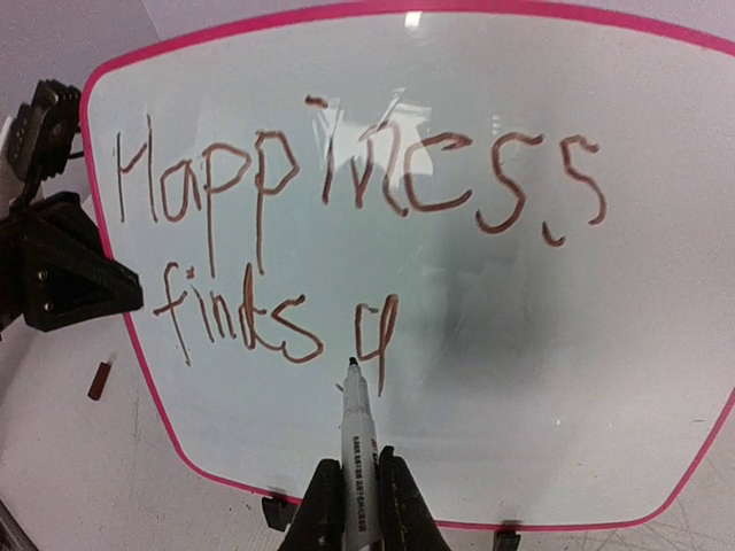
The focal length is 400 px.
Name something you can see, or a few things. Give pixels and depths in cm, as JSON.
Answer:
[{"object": "marker", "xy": [355, 431], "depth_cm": 10.5}]

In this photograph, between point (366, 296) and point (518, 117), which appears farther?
point (366, 296)

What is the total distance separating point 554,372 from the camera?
16.7cm

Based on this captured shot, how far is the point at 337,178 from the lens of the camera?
156 mm

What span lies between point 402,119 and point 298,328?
0.107 metres

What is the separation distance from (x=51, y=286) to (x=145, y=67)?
13.7cm

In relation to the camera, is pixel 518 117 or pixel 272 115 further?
pixel 272 115

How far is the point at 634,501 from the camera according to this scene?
188mm

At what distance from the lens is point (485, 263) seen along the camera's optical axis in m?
0.155

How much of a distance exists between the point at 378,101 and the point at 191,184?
9.5 cm

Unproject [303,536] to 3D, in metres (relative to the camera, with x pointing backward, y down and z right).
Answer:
(-0.060, 0.047, -0.010)

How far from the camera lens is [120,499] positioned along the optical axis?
27.8 centimetres

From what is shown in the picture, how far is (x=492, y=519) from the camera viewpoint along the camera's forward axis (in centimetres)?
21.2

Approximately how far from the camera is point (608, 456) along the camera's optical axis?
0.588 feet

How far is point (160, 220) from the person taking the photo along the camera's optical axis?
0.606 ft

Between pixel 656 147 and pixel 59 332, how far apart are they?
0.588 metres

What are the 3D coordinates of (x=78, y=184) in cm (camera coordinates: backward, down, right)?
(-54.4, -15.8, -47.7)

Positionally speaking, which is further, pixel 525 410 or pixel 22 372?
pixel 22 372
